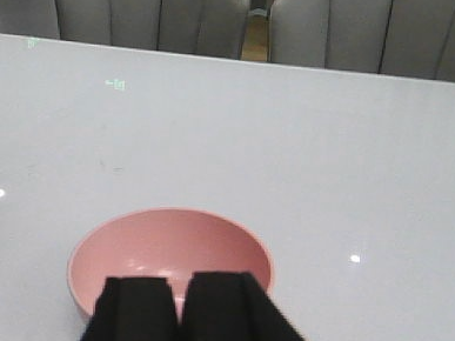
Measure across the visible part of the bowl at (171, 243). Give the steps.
Physical span ≈ 13.5 cm
Edges: (68, 264), (269, 258)
Span in the image = √((269 - 68)² + (264 - 258)²) = 201 px
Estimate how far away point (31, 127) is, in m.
0.705
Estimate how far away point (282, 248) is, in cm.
49.3
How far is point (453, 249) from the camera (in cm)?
49.5
